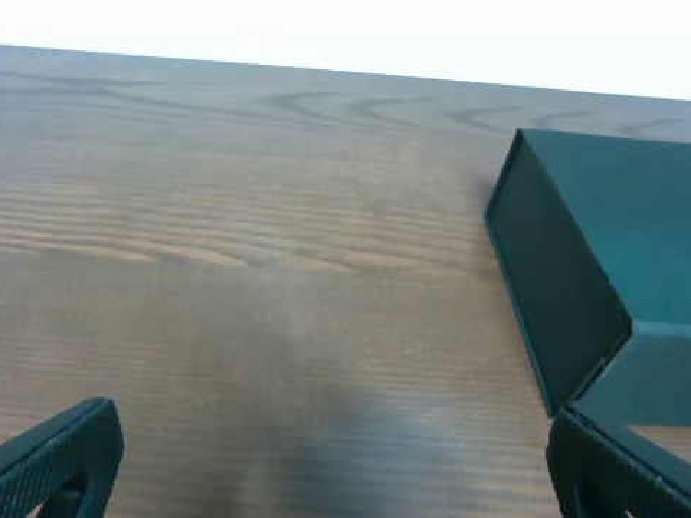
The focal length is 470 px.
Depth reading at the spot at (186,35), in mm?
566 mm
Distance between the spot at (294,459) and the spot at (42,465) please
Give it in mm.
174 mm
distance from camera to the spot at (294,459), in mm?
229 mm
